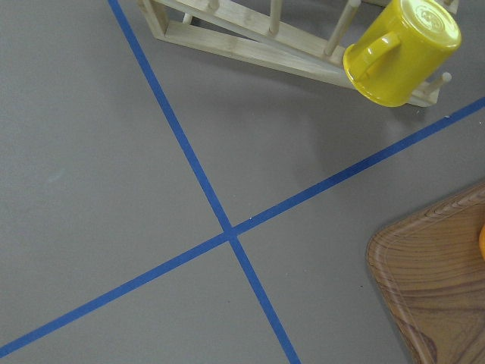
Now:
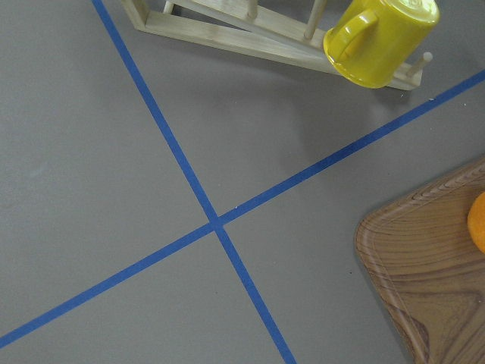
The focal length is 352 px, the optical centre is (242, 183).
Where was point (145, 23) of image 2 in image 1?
[165, 33]
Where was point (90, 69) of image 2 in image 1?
[109, 76]
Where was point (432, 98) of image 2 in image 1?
[448, 116]
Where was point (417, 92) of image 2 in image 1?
[433, 109]
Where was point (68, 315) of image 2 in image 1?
[83, 320]
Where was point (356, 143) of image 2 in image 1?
[371, 158]
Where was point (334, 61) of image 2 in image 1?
[354, 79]
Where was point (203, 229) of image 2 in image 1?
[217, 239]
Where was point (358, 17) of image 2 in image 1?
[381, 39]
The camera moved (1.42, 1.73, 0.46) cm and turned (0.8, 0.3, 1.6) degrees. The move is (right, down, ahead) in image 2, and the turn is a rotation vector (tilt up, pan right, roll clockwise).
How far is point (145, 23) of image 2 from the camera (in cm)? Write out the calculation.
Same point in image 1: (165, 33)
Lens distortion: small
With the camera's turn undone = (165, 33) rotated by (-0.8, -0.3, -1.6) degrees = (159, 41)
Shift in y = 41 - 23 = 18 px
Pixels from centre = 41 - 183 = -142 px
Depth = (focal length * move down - pixels from centre * move ahead) / shift = (352 * 1.73 - (-142) * 0.46) / 18 = (608.96 - (-65.32)) / 18 = 674.28 / 18 = 37.5 cm
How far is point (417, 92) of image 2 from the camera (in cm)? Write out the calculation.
Same point in image 1: (433, 109)
Lens distortion: small
With the camera's turn undone = (433, 109) rotated by (-0.8, -0.3, -1.6) degrees = (428, 109)
Shift in y = 109 - 92 = 17 px
Pixels from centre = 109 - 183 = -74 px
Depth = (focal length * move down - pixels from centre * move ahead) / shift = (352 * 1.73 - (-74) * 0.46) / 17 = (608.96 - (-34.04)) / 17 = 643 / 17 = 37.8 cm
